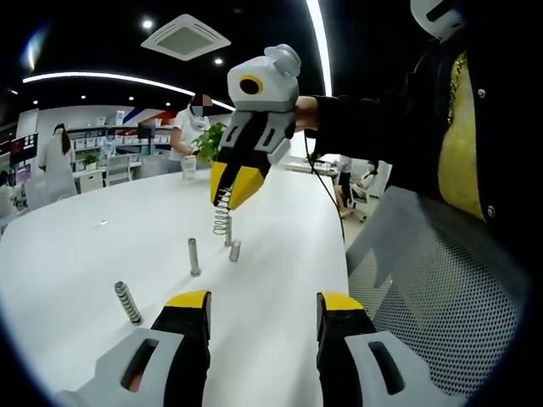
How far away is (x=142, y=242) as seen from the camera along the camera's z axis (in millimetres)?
296

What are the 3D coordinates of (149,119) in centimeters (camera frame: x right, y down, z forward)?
(-352.6, -266.5, 398.4)

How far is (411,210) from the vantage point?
0.217 meters

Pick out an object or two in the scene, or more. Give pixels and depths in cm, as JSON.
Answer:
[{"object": "taller bare pin", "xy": [194, 257], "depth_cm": 23.1}, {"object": "short pin", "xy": [235, 249], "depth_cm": 30.7}]

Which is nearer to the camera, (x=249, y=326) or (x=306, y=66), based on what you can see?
(x=249, y=326)

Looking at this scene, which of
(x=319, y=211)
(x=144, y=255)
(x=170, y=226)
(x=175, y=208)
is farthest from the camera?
(x=319, y=211)

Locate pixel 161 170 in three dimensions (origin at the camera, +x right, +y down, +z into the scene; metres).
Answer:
(-1.874, -0.696, 2.701)

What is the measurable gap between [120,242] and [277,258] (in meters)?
0.328

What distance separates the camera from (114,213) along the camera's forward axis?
0.408 meters

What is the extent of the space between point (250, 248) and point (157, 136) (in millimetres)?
4869

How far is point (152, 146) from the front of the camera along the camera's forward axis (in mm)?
3371

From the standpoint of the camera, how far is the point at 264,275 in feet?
0.857

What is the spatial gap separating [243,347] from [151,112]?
6.029 m

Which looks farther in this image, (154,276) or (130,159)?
(130,159)

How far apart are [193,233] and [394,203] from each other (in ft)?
1.328

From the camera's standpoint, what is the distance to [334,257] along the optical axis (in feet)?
1.054

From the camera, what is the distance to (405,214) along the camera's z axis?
227 millimetres

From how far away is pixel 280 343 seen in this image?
14.7 cm
